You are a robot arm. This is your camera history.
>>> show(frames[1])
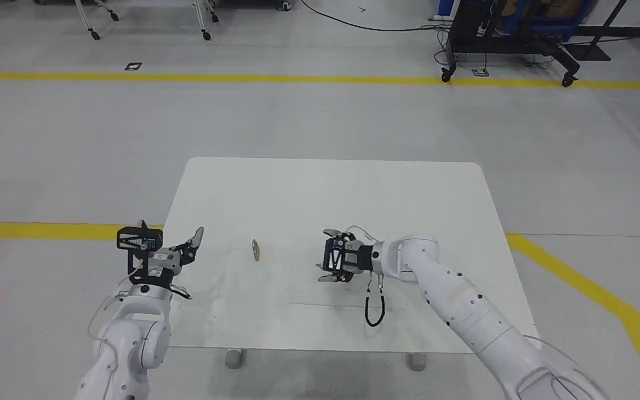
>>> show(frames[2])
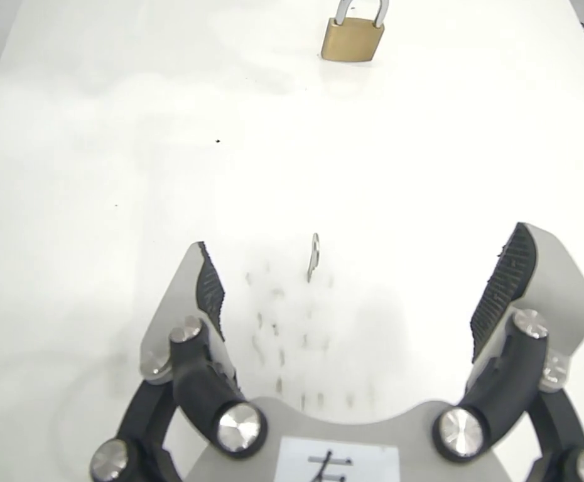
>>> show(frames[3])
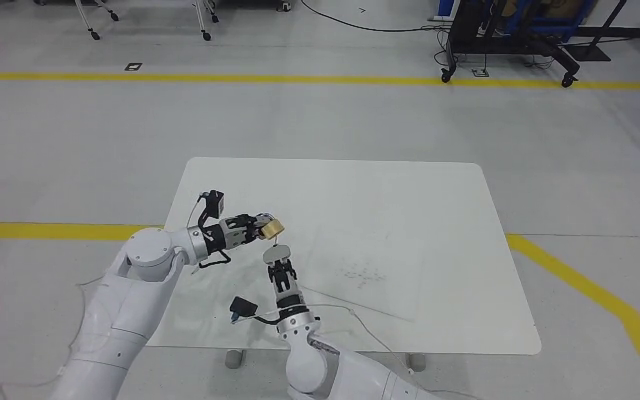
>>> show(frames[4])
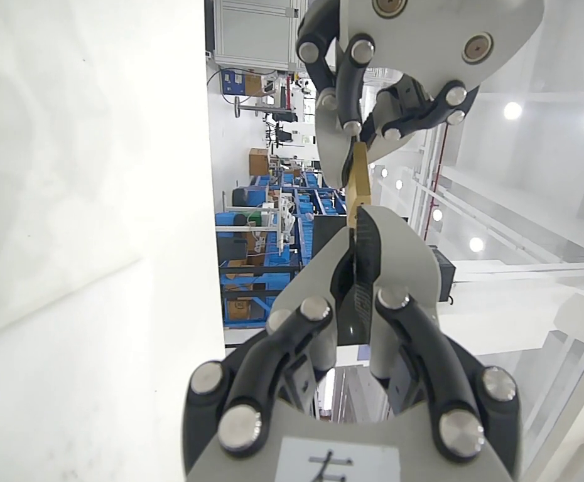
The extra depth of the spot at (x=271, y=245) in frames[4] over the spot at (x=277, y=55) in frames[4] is 75.0 cm.
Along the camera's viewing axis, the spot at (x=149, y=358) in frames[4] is 31.7 cm out.
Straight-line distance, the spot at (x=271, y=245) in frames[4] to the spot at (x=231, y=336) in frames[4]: 121.7 cm.
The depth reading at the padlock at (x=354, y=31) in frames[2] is 21.1 cm.
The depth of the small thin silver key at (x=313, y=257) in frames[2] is 19.3 cm.
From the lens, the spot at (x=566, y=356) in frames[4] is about 423.3 cm away.
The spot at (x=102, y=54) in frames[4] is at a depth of 21.3 cm.
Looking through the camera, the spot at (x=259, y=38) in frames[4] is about 284.9 cm away.
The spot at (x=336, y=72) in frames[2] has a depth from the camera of 23.3 cm.
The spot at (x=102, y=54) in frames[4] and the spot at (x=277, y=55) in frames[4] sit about 319.5 cm from each other.
